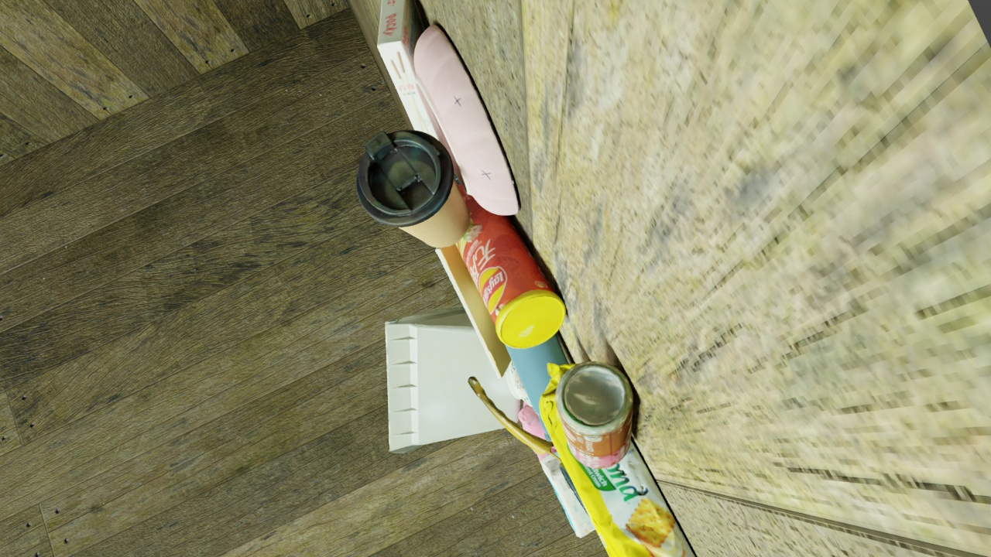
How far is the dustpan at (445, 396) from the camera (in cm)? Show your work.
Opposite edges: (450, 310), (450, 440)
Actual size across the view ≈ 20.8 cm
Size in pixels = 440 - 310 = 130 px
Focal length ≈ 710 px
Depth = focal length * actual size / size in pixels = 710 * 20.8 / 130 = 113.6 cm
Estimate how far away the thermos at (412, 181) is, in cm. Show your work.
Opposite edges: (424, 132), (425, 243)
Actual size across the view ≈ 10.8 cm
Size in pixels = sqrt((425 - 424)^2 + (243 - 132)^2) = 111 px
Depth = focal length * actual size / size in pixels = 710 * 10.8 / 111 = 69.1 cm
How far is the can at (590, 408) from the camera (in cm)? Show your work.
Opposite edges: (594, 361), (594, 468)
Actual size across the view ≈ 8.8 cm
Size in pixels = 468 - 361 = 107 px
Depth = focal length * actual size / size in pixels = 710 * 8.8 / 107 = 58.4 cm
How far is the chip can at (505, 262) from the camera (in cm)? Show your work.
Opposite edges: (464, 196), (553, 336)
Actual size across the view ≈ 17.7 cm
Size in pixels = sqrt((553 - 464)^2 + (336 - 196)^2) = 166 px
Depth = focal length * actual size / size in pixels = 710 * 17.7 / 166 = 75.7 cm
